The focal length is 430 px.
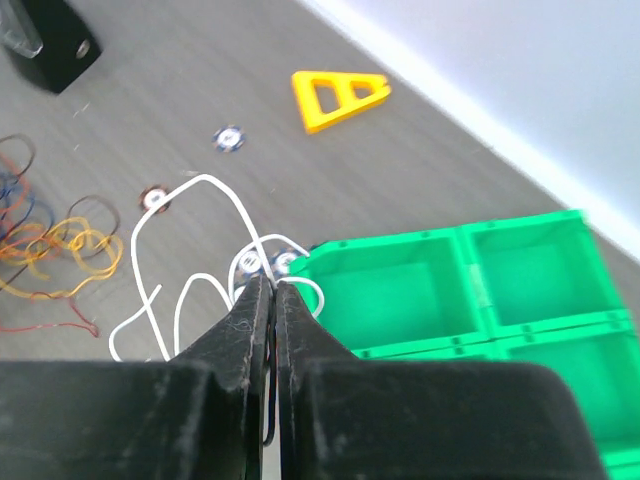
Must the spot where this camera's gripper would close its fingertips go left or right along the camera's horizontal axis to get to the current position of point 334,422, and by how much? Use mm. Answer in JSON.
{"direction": "right", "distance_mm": 18}

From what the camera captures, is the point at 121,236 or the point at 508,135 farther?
the point at 508,135

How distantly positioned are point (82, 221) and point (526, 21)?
572 mm

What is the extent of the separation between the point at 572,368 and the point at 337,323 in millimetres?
267

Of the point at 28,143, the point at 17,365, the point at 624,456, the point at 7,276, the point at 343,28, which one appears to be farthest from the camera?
the point at 343,28

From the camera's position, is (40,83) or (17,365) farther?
(40,83)

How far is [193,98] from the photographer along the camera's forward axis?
0.601 m

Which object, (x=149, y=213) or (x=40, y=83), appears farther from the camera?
(x=40, y=83)

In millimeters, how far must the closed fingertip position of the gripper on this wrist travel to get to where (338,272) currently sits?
372

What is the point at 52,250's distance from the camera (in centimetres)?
49.8

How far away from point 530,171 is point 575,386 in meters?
0.274

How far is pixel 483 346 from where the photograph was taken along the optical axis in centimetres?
42.6

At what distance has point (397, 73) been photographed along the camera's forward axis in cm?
65.1

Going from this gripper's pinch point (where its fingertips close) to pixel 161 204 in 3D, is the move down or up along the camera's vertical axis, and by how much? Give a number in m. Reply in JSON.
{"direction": "up", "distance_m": 0.062}

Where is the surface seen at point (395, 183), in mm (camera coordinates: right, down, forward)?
(97, -74, 578)

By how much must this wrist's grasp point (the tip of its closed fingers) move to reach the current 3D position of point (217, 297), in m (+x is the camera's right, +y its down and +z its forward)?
(-0.104, 0.050, 0.349)

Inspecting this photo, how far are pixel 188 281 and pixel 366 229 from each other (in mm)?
227

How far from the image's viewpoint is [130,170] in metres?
0.549

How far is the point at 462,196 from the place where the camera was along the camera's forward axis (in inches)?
22.84

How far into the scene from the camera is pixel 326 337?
0.094 meters

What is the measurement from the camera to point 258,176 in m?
0.563

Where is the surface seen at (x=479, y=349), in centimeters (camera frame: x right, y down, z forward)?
(15.0, 10.4, 42.4)

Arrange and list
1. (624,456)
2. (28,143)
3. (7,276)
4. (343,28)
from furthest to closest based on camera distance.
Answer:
(343,28) > (28,143) > (7,276) > (624,456)

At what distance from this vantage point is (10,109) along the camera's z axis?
566 millimetres

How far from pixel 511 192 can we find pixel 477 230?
154 mm

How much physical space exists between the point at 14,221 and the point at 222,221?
262 mm

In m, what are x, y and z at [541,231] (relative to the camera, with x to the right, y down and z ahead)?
(0.248, -0.009, 0.508)
